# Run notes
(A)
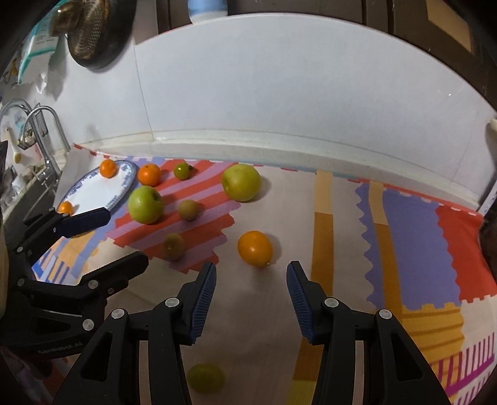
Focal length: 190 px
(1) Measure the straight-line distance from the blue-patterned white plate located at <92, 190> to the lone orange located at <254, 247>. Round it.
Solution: 37 centimeters.
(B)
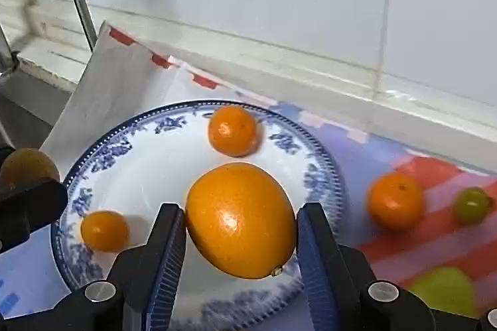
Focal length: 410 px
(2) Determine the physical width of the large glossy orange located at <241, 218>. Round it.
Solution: 3 centimeters.
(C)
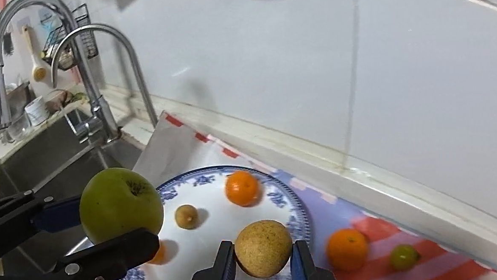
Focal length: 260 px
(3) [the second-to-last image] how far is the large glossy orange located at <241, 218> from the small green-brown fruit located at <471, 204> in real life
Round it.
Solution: 22 centimeters.
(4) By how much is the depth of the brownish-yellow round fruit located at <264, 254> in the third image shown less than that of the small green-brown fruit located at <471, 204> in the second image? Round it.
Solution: 15 centimeters.
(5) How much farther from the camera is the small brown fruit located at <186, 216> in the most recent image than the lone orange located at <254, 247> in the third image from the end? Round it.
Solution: 11 centimeters.
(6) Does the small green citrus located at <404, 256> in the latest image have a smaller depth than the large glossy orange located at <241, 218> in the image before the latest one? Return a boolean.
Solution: False
